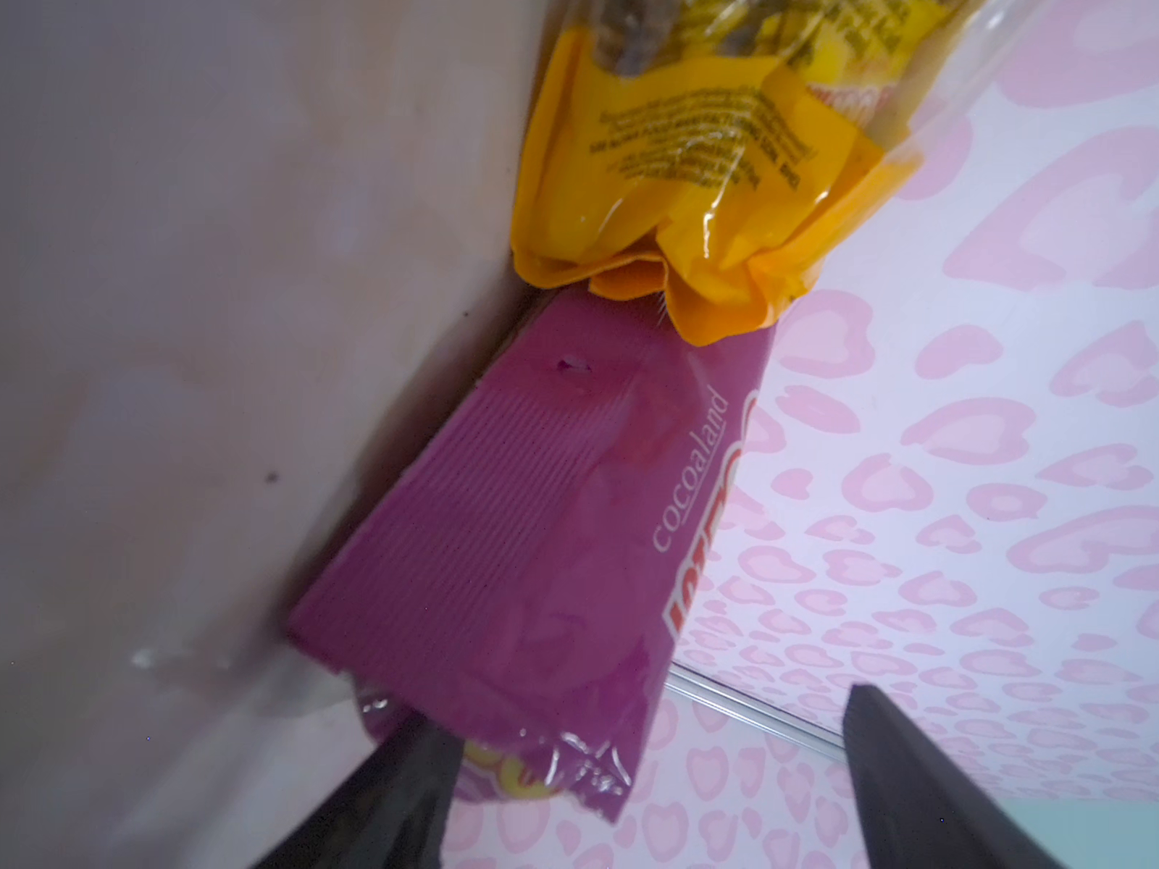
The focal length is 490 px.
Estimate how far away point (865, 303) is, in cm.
23.3
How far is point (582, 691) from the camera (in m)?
0.083
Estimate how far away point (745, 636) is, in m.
0.624
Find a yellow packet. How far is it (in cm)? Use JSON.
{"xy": [719, 122], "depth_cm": 8.1}
